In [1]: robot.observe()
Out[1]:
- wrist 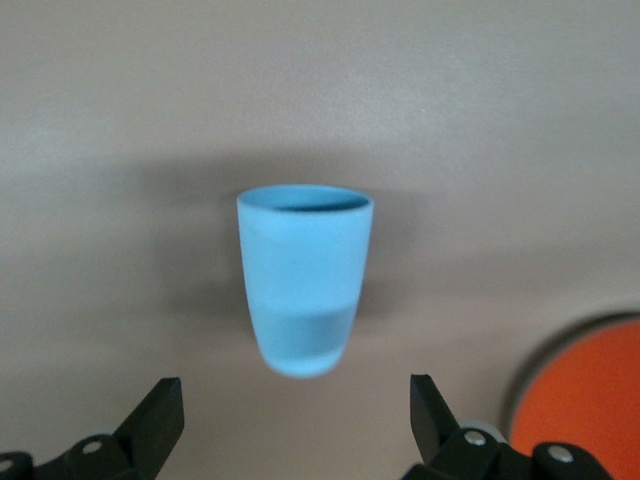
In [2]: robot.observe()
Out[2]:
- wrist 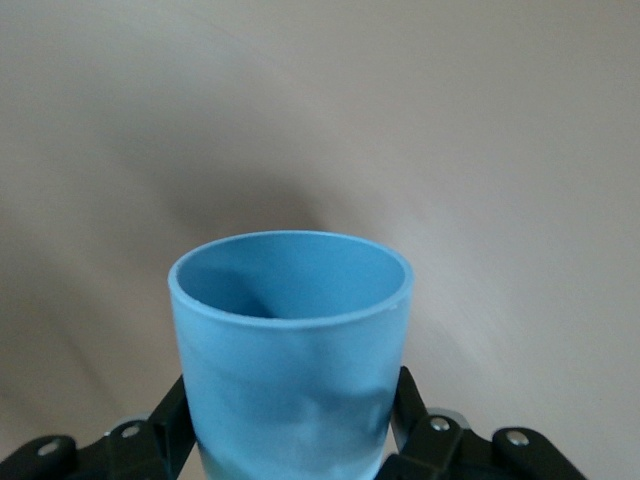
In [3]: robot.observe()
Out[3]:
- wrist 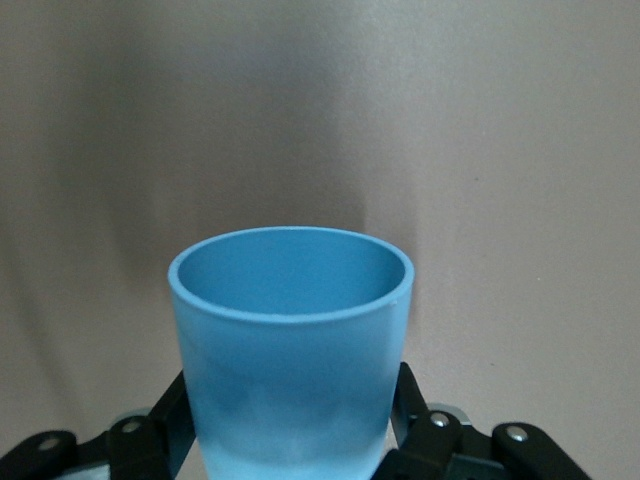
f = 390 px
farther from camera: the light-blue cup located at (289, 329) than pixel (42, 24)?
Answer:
Nope
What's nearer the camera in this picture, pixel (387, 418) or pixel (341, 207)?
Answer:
The closer one is pixel (387, 418).
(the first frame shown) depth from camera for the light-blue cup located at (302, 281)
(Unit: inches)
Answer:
Somewhere near 8.4 inches.
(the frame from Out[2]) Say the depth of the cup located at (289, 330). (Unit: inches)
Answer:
The cup located at (289, 330) sits about 3.8 inches away.
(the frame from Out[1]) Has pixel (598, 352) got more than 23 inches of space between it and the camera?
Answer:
Nope
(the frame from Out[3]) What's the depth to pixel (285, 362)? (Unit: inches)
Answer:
Roughly 4.1 inches from the viewpoint.
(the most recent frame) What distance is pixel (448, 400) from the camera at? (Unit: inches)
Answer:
7.2 inches, roughly.
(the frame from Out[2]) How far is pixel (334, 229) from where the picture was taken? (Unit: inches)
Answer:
Approximately 9.3 inches.
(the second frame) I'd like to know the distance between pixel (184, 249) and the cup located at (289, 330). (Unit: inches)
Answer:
Roughly 6.5 inches in a straight line.
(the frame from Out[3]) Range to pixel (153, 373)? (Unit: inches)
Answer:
I'd say 7.1 inches.
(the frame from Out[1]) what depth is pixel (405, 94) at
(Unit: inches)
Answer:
Looks like 9.6 inches.
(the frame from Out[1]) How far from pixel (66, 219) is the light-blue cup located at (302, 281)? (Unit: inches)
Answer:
My estimate is 7.1 inches.
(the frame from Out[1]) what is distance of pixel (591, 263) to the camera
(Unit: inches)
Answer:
About 10.6 inches.
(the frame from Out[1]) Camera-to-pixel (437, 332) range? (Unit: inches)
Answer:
Maybe 11.1 inches.
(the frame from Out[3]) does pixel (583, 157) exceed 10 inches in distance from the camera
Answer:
Nope
